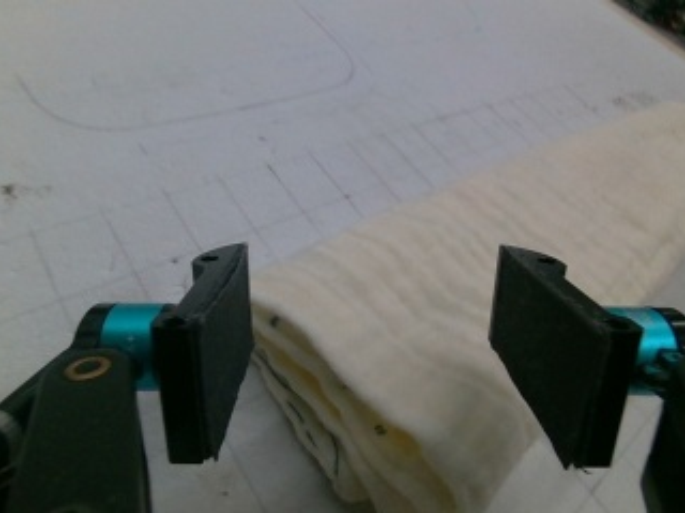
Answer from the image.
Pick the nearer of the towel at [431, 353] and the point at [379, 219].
The towel at [431, 353], I think.
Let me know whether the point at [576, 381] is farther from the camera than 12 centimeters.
Nope
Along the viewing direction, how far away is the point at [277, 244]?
15.2 centimeters, roughly.
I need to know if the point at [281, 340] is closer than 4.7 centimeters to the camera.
Nope
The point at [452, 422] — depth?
Looks like 9.6 centimeters.
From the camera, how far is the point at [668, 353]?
It's about 7.3 centimeters away.
